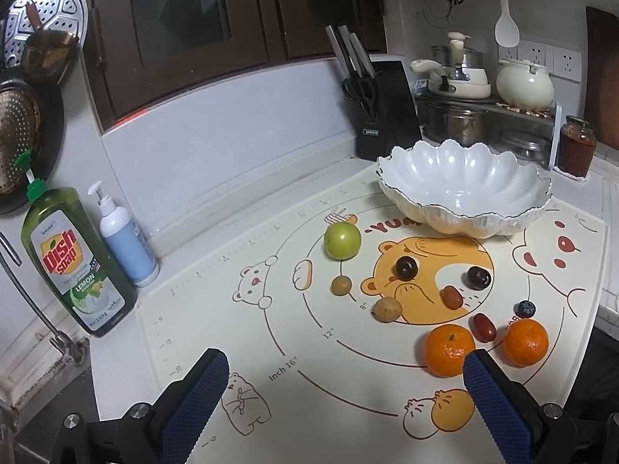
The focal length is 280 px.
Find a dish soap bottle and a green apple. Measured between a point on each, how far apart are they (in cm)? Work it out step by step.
Dish soap bottle: pixel (121, 234), depth ≈ 32.4 cm
Green apple: pixel (342, 238), depth ≈ 34.8 cm
Difference in the image plane ≈ 33.0 cm
Depth difference = 34.8 - 32.4 = 2.4 cm
Straight-line distance = √(difference in the image plane² + depth difference²) = √(33.0² + 2.4²) = 33.1 cm
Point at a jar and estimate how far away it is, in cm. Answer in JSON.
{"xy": [576, 149], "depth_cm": 46.2}
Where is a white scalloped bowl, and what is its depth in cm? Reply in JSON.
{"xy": [476, 192], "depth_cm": 46.2}
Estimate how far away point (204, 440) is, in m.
0.207
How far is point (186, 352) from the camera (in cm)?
28.6
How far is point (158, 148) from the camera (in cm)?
37.0
